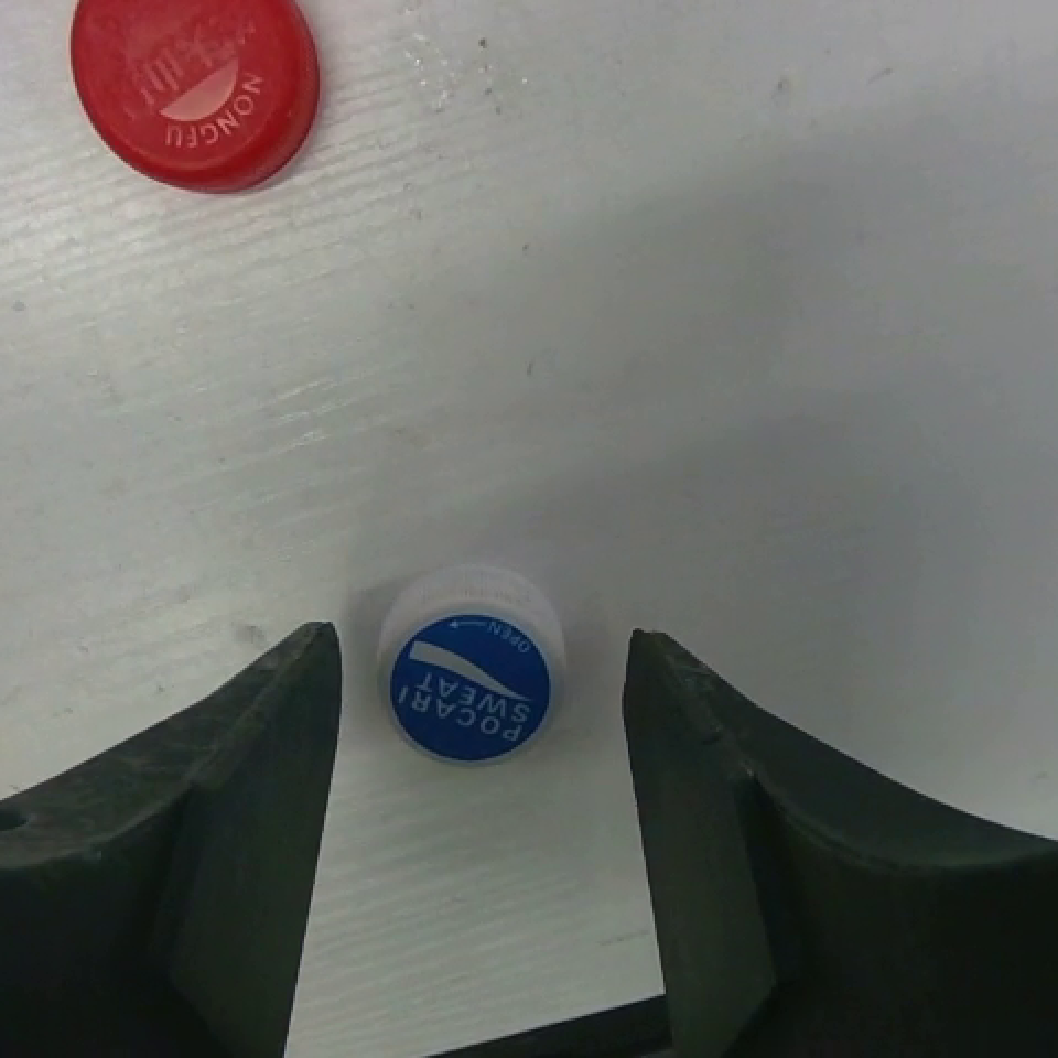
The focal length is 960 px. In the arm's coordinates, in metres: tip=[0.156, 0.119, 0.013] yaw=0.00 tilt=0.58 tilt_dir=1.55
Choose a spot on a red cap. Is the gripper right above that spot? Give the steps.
Red cap: at (192, 67)
Going straight down, the gripper lands at: (480, 644)
Gap right in the picture ≈ -0.038 m
Gap up in the picture ≈ 0.083 m
Picture right, in the arm's axes = (cos(yaw), sin(yaw)) = (cos(0.00), sin(0.00)) = (1.000, 0.000)
Picture up, in the arm's axes = (-sin(yaw), cos(yaw)) = (0.000, 1.000)
Move = gap right × picture right + gap up × picture up = -0.038 × (1.000, 0.000) + 0.083 × (0.000, 1.000) = (-0.038, 0.083) m
New position = tip + move = (0.156, 0.119) + (-0.038, 0.083) = (0.118, 0.202) m
Distance to move = √((-0.038)² + 0.083²) = 0.091 m
Lined up (within 0.02 m)? 0.091 ≥ 0.02, so no
